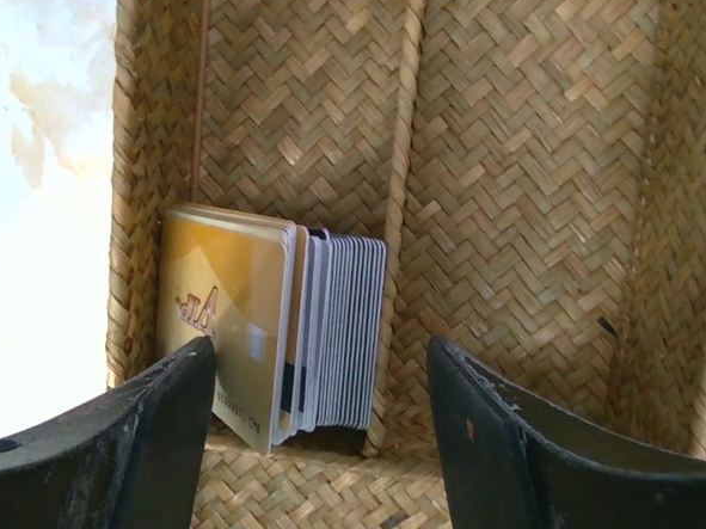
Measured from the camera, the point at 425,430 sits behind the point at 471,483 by 0.086 m.
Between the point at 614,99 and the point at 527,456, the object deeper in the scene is the point at 614,99.
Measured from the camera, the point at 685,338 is 0.151 m away.
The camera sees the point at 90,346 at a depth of 0.221 m.
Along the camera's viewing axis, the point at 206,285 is 0.156 m out.
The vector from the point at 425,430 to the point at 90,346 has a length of 0.148 m.
